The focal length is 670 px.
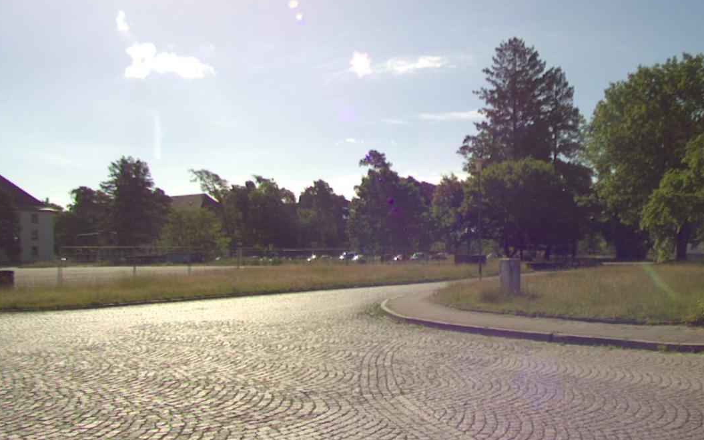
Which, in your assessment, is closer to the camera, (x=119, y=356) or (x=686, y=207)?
(x=119, y=356)

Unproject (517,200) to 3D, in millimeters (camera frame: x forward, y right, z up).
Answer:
(67031, 17041, 1945)

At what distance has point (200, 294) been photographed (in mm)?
27662

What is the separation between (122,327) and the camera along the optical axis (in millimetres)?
15784

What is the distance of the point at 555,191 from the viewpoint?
6586 centimetres

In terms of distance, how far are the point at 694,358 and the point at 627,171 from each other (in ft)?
155

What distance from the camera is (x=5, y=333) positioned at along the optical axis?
14880 millimetres

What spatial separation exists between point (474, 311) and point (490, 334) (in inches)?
136

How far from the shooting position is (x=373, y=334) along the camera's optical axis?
13.3 m

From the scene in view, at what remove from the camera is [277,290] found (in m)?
30.6

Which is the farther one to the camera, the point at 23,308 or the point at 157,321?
the point at 23,308

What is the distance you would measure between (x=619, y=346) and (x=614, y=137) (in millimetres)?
48113

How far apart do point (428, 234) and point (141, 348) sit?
207 ft

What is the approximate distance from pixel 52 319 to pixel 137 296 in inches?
276

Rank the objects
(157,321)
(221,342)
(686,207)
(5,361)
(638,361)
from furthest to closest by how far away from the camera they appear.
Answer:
1. (686,207)
2. (157,321)
3. (221,342)
4. (5,361)
5. (638,361)

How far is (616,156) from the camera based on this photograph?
197ft

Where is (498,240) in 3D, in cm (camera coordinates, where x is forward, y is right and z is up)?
(6749, 1513, -205)

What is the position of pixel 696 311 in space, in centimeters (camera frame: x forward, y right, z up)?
(1146, 621, -159)

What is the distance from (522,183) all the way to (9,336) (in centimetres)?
5769

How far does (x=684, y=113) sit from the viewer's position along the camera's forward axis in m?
54.1

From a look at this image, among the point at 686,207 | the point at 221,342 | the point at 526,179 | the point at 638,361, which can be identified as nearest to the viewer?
the point at 638,361

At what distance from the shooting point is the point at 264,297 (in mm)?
29379

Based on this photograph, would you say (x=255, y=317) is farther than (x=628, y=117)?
No
